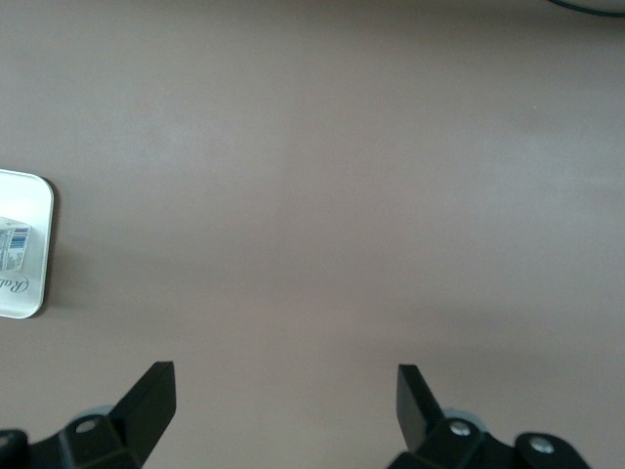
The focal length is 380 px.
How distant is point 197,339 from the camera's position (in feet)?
1.902

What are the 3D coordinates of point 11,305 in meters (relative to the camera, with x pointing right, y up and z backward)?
(-0.462, -0.105, -0.569)

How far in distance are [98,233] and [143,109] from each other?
198mm

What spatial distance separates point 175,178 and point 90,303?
0.770ft

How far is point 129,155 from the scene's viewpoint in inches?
22.15

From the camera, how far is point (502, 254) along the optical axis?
1.861ft

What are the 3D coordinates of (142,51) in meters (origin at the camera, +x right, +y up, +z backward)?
(-0.255, 0.272, -0.552)

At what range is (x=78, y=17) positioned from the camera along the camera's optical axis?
0.550 meters

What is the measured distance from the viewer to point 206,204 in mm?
567

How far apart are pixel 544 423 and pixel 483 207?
1.148 ft

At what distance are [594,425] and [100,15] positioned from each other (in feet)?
3.185

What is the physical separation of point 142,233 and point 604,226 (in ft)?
2.287

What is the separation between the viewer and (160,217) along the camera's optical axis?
0.568 metres

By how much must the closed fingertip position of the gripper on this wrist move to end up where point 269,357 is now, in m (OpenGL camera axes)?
(-0.060, -0.126, -0.416)

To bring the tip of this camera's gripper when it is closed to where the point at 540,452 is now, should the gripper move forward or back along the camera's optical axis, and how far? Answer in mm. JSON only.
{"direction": "back", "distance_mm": 71}

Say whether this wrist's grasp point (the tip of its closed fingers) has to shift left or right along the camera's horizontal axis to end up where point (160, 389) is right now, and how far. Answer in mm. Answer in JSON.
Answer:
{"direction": "left", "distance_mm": 45}

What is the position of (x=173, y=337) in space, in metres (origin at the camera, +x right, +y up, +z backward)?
(-0.218, -0.156, -0.580)

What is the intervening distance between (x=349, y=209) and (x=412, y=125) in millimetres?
155

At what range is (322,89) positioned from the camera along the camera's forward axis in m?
0.554

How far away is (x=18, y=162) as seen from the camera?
0.564 meters

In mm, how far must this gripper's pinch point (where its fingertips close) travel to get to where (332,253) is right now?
409

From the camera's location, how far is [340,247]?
0.569 m
